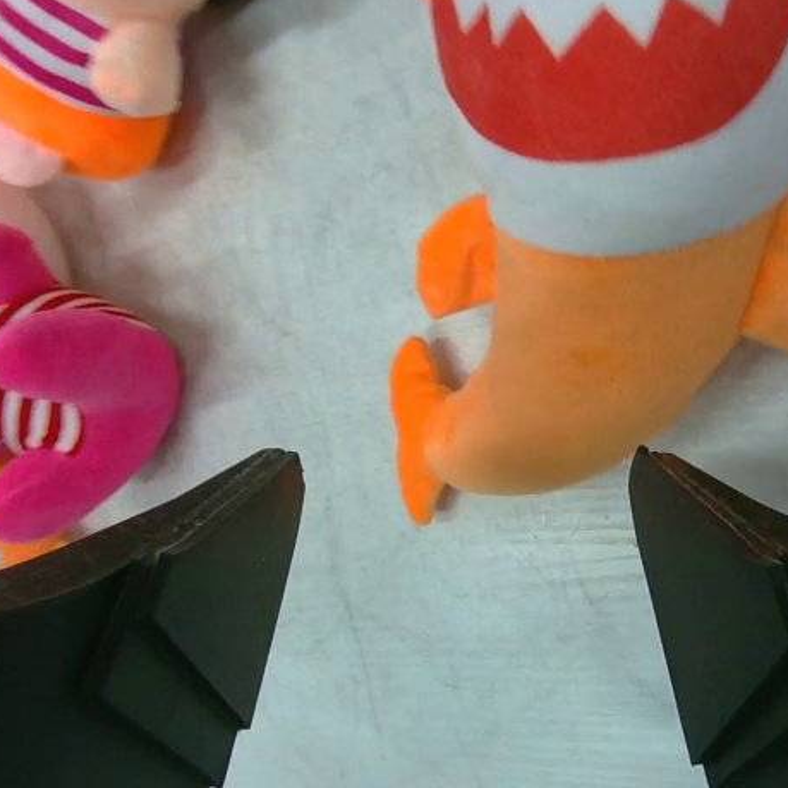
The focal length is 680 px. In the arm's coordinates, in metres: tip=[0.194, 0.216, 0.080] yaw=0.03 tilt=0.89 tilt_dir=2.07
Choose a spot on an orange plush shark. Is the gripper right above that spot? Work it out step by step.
Orange plush shark: pixel (651, 109)
Where the gripper would land: (523, 431)
Offset right in the image ≈ 0.042 m
Offset up in the image ≈ 0.070 m
Image right, in the arm's axes = (cos(yaw), sin(yaw)) = (cos(0.03), sin(0.03)) = (1.000, 0.030)
Image up, in the arm's axes = (-sin(yaw), cos(yaw)) = (-0.030, 1.000)
Move = offset right · image right + offset up · image up = 0.042 · (1.000, 0.030) + 0.070 · (-0.030, 1.000) = (0.040, 0.071) m
Target = tip + move = (0.194, 0.216) + (0.040, 0.071) = (0.234, 0.287) m
Distance to move = √(0.040² + 0.071²) = 0.081 m
Lined up (within 0.02 m)? 0.081 ≥ 0.02, so no
